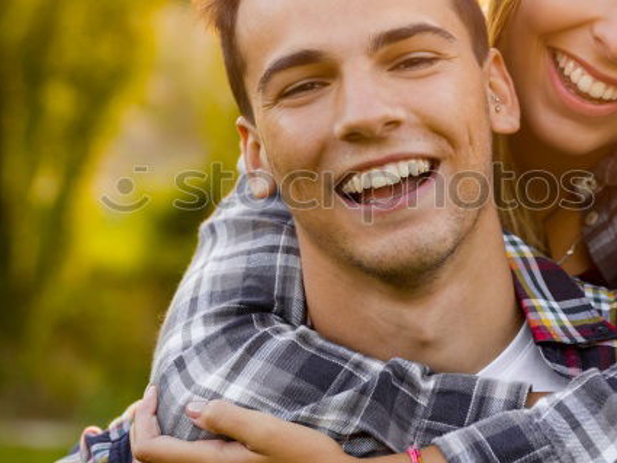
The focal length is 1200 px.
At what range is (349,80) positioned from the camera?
209cm

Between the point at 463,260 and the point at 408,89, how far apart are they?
348 mm

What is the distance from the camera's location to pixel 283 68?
6.99 ft

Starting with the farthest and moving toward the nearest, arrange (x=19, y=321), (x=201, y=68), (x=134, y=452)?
(x=201, y=68) > (x=19, y=321) > (x=134, y=452)

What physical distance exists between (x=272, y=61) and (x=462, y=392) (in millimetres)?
676

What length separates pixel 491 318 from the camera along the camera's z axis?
227 cm

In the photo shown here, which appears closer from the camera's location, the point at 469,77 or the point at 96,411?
the point at 469,77

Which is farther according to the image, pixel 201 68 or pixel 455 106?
pixel 201 68

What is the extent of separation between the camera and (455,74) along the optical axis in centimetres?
216

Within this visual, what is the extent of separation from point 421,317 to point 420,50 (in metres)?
0.49

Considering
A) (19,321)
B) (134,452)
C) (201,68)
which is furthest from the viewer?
(201,68)

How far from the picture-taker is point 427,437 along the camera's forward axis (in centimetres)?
204

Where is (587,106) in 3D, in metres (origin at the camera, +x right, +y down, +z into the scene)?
(0.62, -0.28, 2.62)

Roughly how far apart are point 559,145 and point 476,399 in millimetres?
789

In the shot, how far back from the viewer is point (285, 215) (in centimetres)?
249

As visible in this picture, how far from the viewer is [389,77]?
2.12m

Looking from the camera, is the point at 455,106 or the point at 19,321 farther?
the point at 19,321

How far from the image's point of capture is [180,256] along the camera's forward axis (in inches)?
468

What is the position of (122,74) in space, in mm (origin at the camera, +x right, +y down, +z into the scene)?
(-1572, -1329, 10167)

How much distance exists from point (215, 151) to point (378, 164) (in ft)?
27.1

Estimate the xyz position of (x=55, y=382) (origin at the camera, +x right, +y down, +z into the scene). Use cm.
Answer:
(-219, 131, 1054)

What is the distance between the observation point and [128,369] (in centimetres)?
1087

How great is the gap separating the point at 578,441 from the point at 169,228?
10493 mm
